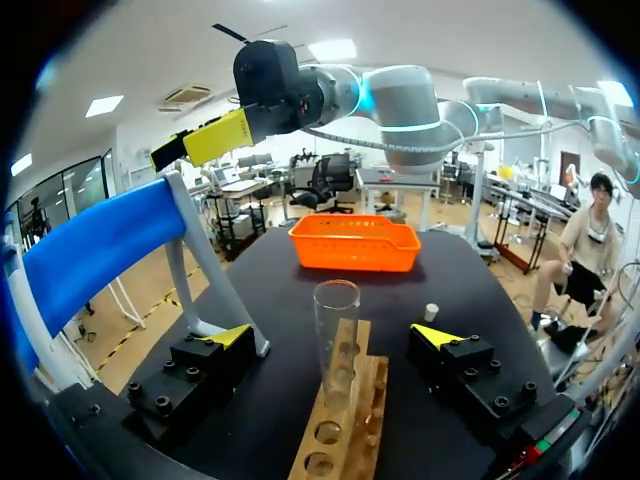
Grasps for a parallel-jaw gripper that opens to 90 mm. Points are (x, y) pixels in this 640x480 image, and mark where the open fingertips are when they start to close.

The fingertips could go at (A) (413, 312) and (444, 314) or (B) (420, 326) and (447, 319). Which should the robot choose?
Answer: A

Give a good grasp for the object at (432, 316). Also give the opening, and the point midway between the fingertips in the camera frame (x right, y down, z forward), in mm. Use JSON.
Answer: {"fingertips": [[418, 312], [441, 319]], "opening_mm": 43, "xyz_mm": [172, 115, 328]}

